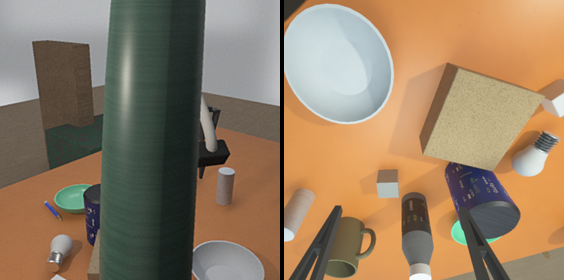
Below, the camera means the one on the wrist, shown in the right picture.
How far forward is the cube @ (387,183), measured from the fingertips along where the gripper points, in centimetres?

Looks like 12.8 centimetres.

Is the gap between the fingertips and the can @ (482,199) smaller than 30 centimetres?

yes

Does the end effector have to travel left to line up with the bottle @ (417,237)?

no

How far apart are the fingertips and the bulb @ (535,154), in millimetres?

I'd put it at 247 millimetres.

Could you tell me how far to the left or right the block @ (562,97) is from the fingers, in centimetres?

Roughly 19.9 centimetres to the right.

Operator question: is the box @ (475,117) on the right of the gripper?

yes

